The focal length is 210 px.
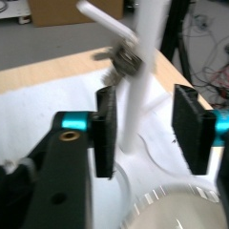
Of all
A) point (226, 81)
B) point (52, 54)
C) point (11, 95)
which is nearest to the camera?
point (11, 95)

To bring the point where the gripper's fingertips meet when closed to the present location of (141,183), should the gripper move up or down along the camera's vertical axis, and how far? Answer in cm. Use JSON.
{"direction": "down", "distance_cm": 8.3}

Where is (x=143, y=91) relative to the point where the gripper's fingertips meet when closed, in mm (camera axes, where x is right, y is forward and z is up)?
(12, 90, 29)

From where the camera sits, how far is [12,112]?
354 mm

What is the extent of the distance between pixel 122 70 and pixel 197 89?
1.33 metres

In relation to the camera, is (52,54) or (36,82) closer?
(36,82)

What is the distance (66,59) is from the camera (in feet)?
1.54

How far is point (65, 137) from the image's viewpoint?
0.07 meters

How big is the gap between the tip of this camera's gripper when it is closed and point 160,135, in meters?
0.23

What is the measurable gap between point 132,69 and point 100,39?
1.63 m

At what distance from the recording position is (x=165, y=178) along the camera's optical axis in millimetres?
272

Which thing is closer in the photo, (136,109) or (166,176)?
(136,109)

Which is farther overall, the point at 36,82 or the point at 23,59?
the point at 23,59

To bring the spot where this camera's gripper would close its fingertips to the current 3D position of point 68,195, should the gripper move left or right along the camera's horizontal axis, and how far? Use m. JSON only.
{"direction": "left", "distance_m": 0.028}

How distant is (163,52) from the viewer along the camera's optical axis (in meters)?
1.31

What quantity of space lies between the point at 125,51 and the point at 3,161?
241 mm

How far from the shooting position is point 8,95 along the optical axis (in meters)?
0.38

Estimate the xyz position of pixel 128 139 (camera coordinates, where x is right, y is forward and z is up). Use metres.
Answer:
(0.018, 0.268, -0.033)

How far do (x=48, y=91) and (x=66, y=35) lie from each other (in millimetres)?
1476

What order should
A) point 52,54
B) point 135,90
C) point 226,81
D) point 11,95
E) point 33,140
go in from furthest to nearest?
1. point 52,54
2. point 226,81
3. point 11,95
4. point 33,140
5. point 135,90

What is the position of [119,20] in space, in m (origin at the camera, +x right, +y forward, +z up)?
(0.050, 1.848, 0.840)

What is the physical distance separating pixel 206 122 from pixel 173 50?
52.05 inches

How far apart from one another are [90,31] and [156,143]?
164.5 cm

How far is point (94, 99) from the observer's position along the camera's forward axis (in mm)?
375

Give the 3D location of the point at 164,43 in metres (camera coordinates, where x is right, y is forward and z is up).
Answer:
(0.310, 1.255, 0.437)

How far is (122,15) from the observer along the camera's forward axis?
6.179 ft

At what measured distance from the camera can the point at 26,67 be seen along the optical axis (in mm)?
451
